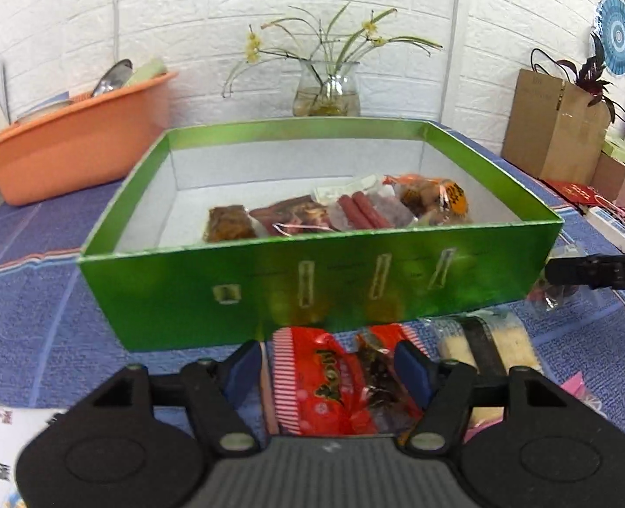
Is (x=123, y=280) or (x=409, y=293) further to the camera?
(x=409, y=293)

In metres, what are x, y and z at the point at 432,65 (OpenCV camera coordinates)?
(0.238, -0.393, 0.557)

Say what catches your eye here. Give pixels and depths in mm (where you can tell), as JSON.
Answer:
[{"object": "green box", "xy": [281, 292], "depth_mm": 151}, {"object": "orange basin", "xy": [71, 148], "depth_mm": 294}, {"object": "white packet", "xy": [1, 454]}, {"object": "pale bar snack", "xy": [486, 349], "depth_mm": 150}, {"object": "dark clear-wrapped snack", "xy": [379, 375]}, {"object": "red wrapped snack", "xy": [320, 379], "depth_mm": 140}]

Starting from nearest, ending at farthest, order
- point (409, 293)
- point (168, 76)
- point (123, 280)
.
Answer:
point (123, 280) → point (409, 293) → point (168, 76)

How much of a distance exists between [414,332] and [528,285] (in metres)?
0.095

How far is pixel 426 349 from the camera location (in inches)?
6.64

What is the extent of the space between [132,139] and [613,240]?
30.70 inches

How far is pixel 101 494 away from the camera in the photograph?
3.6 centimetres

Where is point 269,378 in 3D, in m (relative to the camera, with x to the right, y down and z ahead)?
(-0.022, 0.062, 0.154)

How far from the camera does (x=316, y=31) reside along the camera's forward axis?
1.605 feet

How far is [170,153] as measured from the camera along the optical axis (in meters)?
0.290

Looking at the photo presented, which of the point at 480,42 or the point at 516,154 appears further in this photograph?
the point at 516,154

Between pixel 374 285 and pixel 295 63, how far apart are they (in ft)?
1.702

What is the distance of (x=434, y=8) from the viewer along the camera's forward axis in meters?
0.478

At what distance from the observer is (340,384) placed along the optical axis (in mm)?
139

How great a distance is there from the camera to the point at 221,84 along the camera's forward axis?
0.519 metres

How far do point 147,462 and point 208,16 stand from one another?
616 millimetres

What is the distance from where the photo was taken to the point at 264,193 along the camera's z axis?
0.308 m
